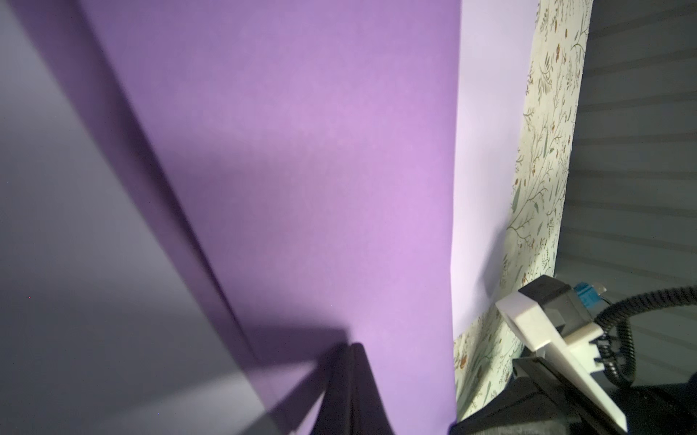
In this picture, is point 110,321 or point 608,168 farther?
point 608,168

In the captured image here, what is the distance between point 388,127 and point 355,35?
0.088 ft

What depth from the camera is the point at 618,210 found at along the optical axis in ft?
1.44

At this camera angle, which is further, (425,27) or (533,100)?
(533,100)

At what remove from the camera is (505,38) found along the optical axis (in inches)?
6.27

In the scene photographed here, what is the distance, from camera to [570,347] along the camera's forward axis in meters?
0.17

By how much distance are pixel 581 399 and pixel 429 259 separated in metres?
0.17

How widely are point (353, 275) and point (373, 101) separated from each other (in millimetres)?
56

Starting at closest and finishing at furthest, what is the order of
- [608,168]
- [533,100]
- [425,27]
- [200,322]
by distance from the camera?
[200,322] < [425,27] < [533,100] < [608,168]

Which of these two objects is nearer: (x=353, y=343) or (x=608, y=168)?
(x=353, y=343)

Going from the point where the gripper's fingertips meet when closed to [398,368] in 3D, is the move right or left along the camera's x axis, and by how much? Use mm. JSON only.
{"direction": "right", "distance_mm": 26}

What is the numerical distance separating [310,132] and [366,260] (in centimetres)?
5.0

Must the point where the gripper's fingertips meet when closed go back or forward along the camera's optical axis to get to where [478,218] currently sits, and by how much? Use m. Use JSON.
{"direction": "forward", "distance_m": 0.079}

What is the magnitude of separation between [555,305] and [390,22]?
199mm

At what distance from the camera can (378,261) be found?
9.7 cm

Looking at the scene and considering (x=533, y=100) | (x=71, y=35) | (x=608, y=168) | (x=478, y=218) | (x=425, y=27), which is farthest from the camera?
(x=608, y=168)

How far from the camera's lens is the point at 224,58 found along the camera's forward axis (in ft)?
0.17

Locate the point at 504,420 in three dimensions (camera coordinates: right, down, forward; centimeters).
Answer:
(12.1, 14.8, 18.8)

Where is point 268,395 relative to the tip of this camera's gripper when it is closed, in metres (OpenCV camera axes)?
(-0.025, 0.002, -0.019)

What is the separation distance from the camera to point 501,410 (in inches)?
7.74

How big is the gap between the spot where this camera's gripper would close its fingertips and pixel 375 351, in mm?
18

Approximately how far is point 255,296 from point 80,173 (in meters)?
0.04

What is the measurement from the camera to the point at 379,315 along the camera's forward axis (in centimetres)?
10.5

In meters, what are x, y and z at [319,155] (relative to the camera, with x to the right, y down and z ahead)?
(-0.008, -0.016, 0.068)

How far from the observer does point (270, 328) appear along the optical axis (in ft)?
0.24

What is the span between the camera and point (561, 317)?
0.557ft

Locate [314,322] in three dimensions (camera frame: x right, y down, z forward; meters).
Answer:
(-0.011, 0.034, 0.083)
